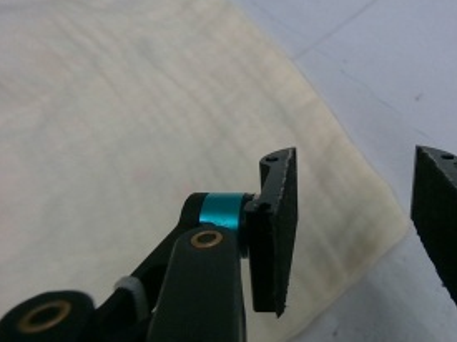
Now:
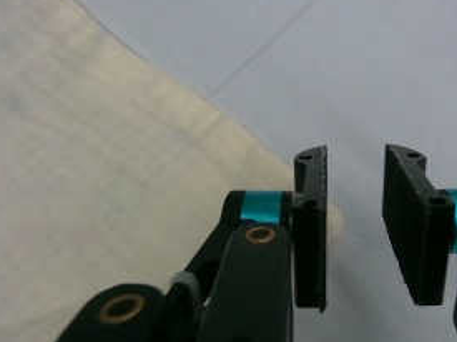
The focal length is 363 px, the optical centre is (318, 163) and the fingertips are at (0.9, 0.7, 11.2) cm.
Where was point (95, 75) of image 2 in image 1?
[218, 39]
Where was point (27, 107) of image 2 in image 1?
[157, 57]
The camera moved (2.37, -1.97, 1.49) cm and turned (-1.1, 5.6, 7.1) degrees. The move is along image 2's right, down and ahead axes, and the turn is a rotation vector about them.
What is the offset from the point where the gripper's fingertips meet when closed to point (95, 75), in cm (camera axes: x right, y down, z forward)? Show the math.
Same point in image 1: (218, 39)
Lens distortion: small
Corrected for the turn = (218, 39) rotated by (1.1, -5.6, -7.1) degrees = (162, 43)
Disparity in x = 162 − 95 = 67 px
Pixels from centre = 162 − 318 = -156 px
Depth = (focal length × move right − pixels from centre × move ahead) ÷ disparity = (363 × 2.37 − (-156) × 1.49) ÷ 67 = (860.31 − (-232.44)) ÷ 67 = 1092.75 ÷ 67 = 16.3 cm
Right of the camera = (x − centre x) × depth ÷ focal length = (95 − 318) × 16.3 ÷ 363 = -10.0 cm
Down from the camera = (y − centre y) × depth ÷ focal length = (75 − 163) × 16.3 ÷ 363 = -4.0 cm
From the fingertips = (right, down, depth) − fingertips = (-10.0, -4.0, 16.3) − (0.9, 0.7, 11.2) = (-10.9, -4.7, 5.1) cm
If I closed now, would that point be between the fingertips? no
